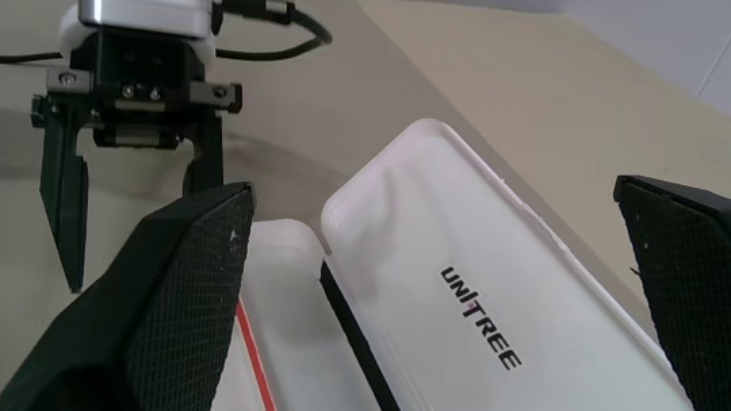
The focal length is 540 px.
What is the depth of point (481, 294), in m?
0.23
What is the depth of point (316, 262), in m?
0.28
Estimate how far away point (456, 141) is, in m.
0.27
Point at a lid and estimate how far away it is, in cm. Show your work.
Pixel: (528, 385)
Opposite edges: (397, 401), (603, 289)
Apparent size = sqrt((603 - 397)^2 + (401 - 289)^2) = 234 px
Actual size ≈ 9.3 cm
Depth = focal length * actual size / apparent size = 540 * 9.3 / 234 = 21.5 cm
